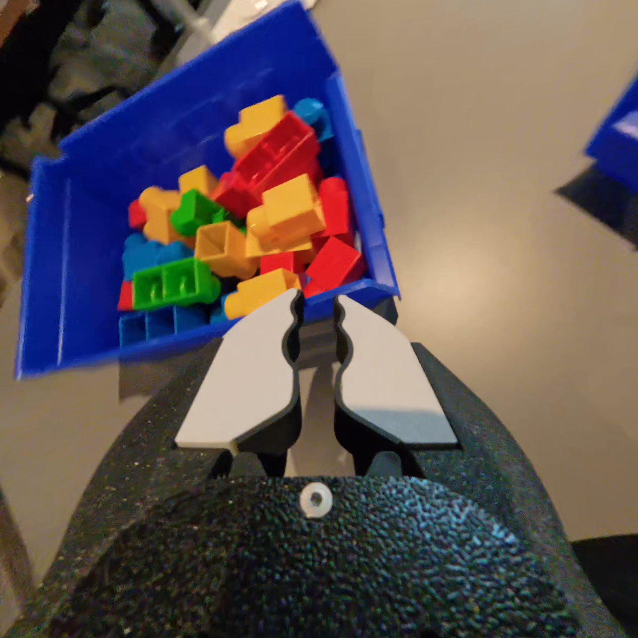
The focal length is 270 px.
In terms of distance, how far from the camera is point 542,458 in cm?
17.9

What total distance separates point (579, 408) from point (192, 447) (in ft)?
0.770

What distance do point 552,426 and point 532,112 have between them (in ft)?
0.804

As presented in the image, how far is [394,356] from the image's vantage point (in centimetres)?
9.0

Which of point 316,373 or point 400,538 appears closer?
point 400,538

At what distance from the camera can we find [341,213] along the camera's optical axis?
0.681 ft

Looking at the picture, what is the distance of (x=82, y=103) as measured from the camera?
65.81 inches

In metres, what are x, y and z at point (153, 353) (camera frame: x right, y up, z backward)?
(-0.150, -0.031, -0.243)

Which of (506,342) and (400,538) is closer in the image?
(400,538)

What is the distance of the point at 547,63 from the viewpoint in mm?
221

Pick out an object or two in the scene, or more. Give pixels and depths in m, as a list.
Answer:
- blue bin (86, 241): 0.277 m
- orange block (257, 295): 0.206 m

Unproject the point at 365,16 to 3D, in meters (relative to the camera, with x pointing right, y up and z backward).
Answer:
(0.050, 0.327, -0.289)

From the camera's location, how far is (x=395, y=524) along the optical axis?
0.047 metres

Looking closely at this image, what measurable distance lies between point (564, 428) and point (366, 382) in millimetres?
186

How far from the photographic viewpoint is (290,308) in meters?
0.114

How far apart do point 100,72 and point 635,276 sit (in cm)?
310.3

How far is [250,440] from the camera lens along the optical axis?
6.4cm

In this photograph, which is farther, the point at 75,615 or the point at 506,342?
the point at 506,342
